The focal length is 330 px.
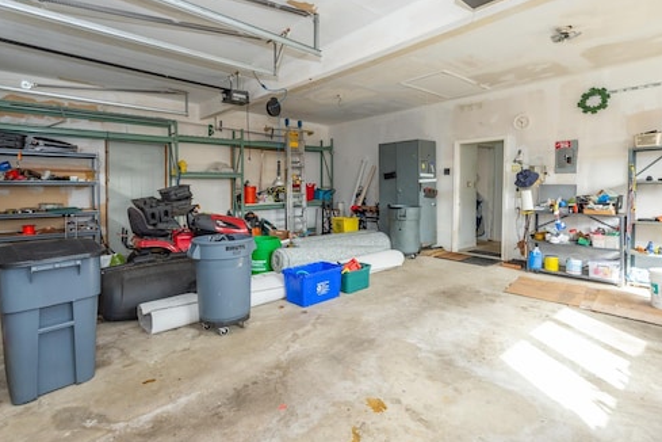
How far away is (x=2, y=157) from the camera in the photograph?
4481 mm

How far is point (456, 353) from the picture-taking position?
265 cm

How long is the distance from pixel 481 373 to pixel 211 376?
6.00 ft

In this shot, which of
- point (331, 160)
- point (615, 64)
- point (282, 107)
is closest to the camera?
point (615, 64)

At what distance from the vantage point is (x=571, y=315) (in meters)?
3.38

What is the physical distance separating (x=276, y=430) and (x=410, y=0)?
132 inches

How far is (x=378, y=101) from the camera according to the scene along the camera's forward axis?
18.9ft

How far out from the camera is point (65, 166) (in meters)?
4.96

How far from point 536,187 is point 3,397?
615cm

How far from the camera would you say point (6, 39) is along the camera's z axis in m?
3.37

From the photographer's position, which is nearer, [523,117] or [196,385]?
[196,385]

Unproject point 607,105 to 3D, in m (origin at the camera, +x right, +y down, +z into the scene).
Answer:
(3.62, -1.54, 4.39)

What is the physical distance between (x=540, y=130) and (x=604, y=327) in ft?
10.0

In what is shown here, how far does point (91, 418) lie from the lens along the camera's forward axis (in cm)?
190

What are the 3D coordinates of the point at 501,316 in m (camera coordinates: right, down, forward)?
(1.63, 0.90, 3.35)

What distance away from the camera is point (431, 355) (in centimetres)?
261

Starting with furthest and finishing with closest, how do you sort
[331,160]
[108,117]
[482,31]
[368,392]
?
1. [331,160]
2. [108,117]
3. [482,31]
4. [368,392]

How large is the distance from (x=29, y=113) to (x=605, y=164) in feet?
26.4

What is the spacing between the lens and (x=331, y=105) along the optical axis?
19.8ft

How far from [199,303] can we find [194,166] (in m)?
4.17

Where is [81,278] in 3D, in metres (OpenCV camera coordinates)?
(-1.57, 0.35, 2.06)

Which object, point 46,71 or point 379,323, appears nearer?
point 379,323

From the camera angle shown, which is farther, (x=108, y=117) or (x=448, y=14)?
(x=108, y=117)
